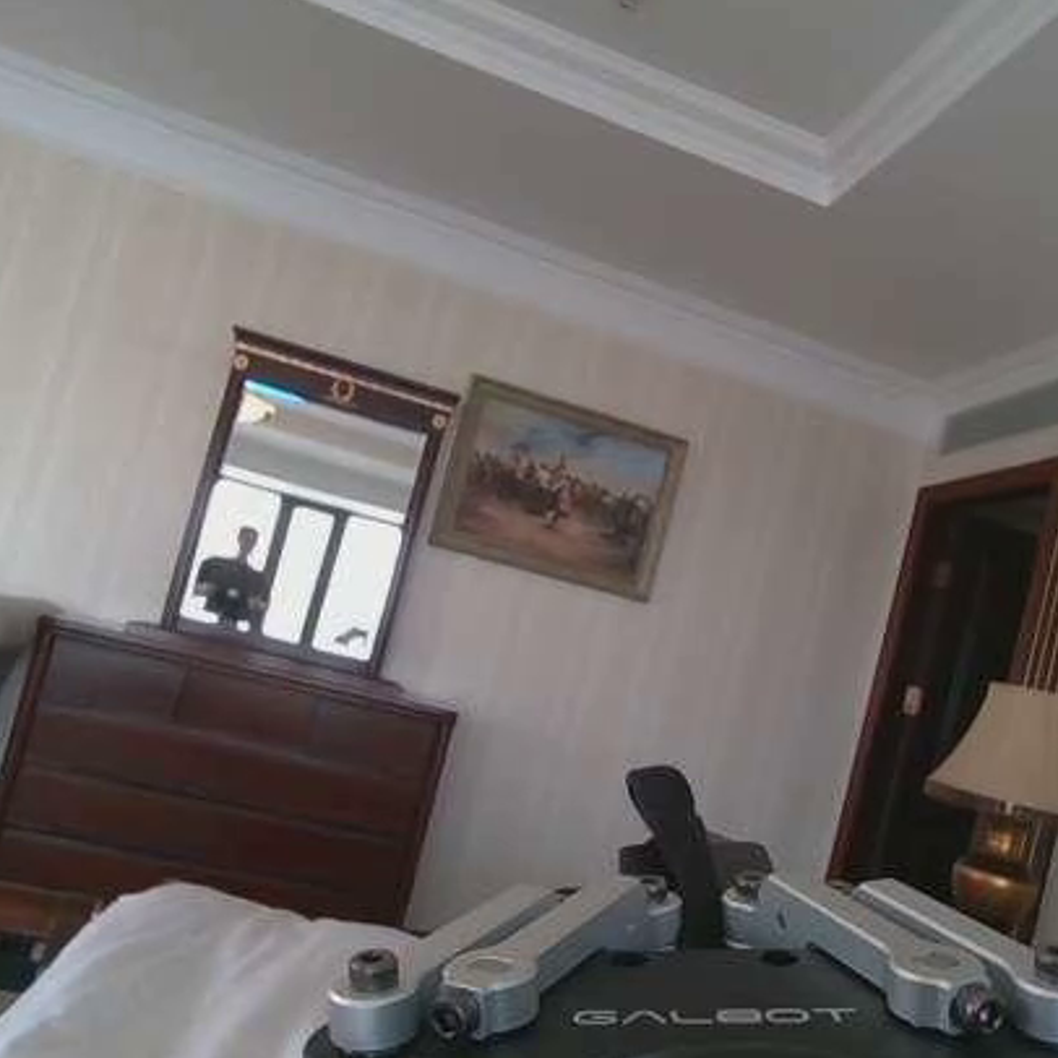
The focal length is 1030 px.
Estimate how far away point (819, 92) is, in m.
2.538
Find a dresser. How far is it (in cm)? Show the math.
Location: (173, 757)
Endpoints: (12, 739), (426, 821)
Apparent span = sqrt((426 - 12)^2 + (821 - 739)^2) = 422 px
Physical span: about 113.6 cm
Depth = focal length * physical span / apparent span = 1030 * 113.6 / 422 = 277.3 cm
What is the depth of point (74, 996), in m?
1.026
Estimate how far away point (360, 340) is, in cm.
346.3
